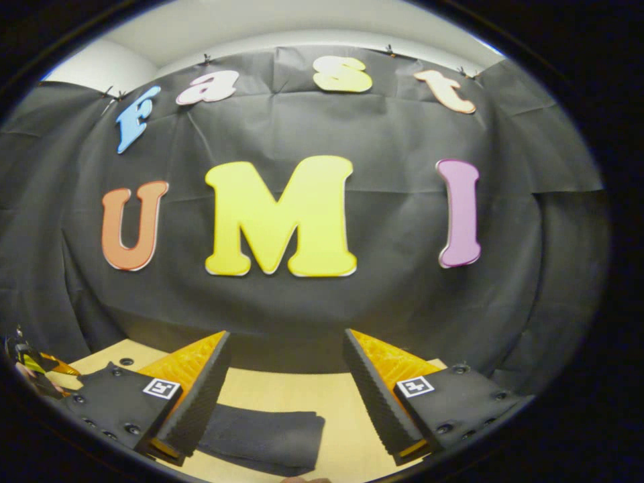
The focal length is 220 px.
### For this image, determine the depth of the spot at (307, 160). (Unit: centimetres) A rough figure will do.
About 53 cm.

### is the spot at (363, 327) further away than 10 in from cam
Yes.

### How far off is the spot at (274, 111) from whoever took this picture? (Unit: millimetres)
About 547 mm.

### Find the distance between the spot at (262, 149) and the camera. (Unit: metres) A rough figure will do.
About 0.53 m.

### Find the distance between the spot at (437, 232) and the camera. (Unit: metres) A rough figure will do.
About 0.52 m.

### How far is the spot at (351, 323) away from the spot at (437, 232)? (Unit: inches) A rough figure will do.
About 14 in.

